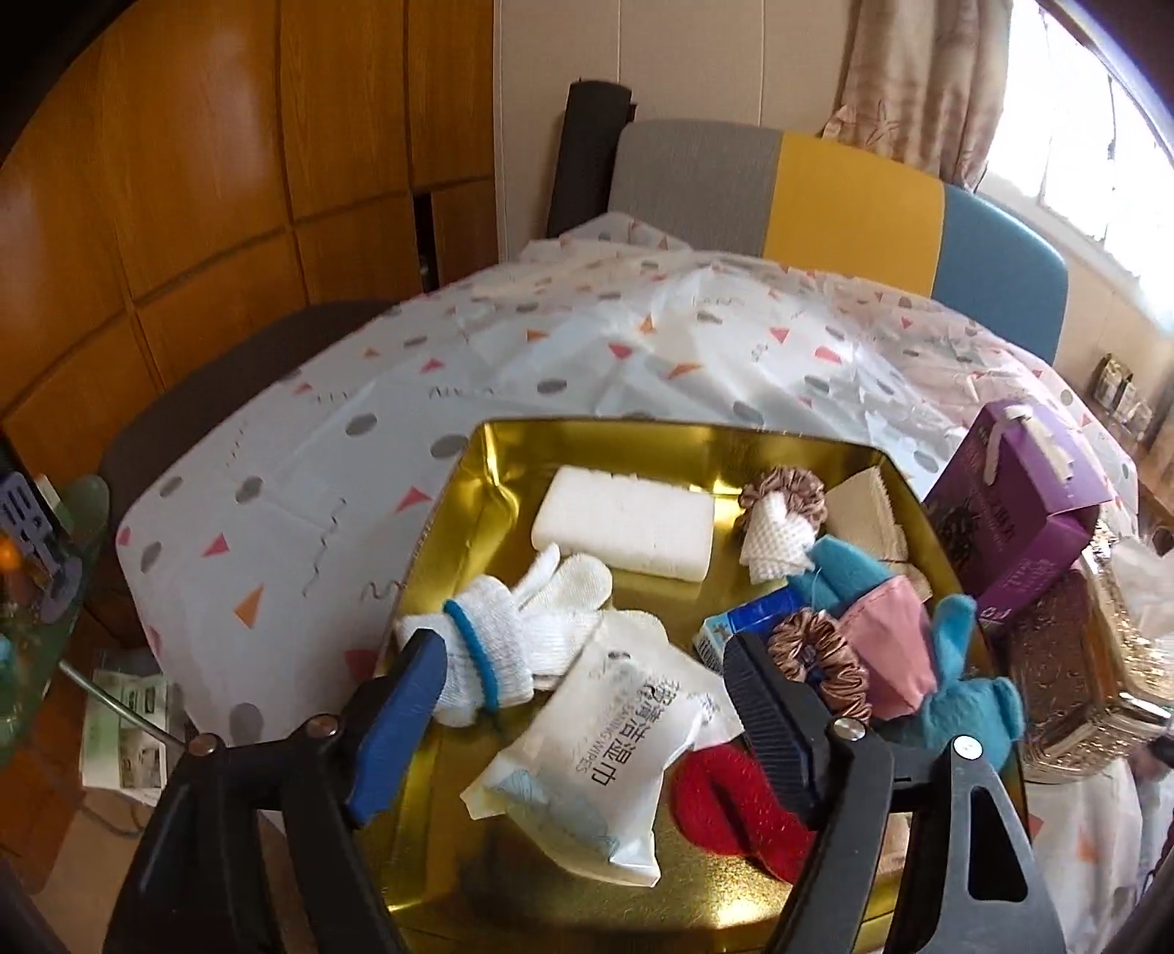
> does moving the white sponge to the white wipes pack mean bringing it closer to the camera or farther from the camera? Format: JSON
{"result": "closer"}
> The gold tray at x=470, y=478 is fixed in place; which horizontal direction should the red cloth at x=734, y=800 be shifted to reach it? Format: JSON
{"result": "left"}
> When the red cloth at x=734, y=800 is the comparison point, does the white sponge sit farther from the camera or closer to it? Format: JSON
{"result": "farther"}
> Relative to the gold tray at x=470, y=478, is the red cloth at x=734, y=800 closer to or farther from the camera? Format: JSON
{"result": "closer"}
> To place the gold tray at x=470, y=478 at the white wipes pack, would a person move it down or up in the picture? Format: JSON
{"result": "down"}
